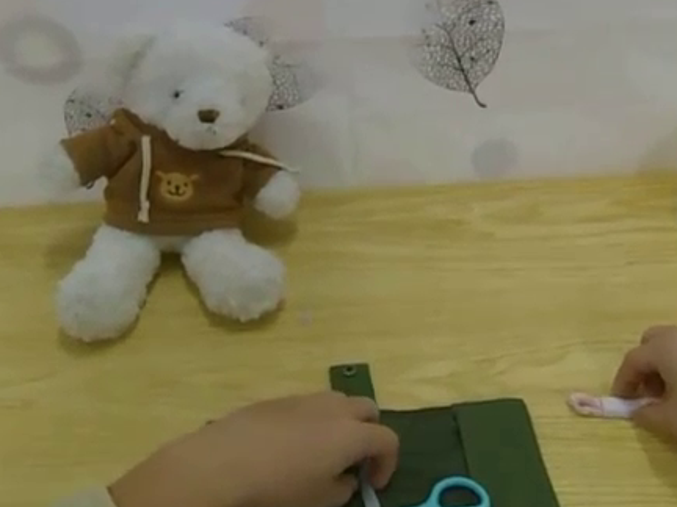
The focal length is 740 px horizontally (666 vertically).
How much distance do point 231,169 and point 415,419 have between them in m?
0.262

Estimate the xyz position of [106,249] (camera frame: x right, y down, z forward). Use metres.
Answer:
(-0.189, -0.004, 0.587)

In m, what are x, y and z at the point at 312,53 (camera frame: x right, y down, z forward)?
(-0.024, -0.195, 0.636)

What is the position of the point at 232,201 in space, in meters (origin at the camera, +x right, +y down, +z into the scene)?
(-0.092, -0.050, 0.629)

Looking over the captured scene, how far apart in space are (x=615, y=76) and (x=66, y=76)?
1.573 ft

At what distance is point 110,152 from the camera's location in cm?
57.8

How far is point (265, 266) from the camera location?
578 millimetres

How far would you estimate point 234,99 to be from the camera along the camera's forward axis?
0.560 meters

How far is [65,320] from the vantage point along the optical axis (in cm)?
55.9

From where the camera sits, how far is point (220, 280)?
22.62 inches

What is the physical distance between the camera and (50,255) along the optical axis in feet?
2.172

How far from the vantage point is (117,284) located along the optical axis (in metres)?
0.569

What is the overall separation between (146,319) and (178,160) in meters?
0.148

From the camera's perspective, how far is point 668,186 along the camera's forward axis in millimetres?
723

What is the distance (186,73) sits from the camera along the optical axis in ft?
1.796
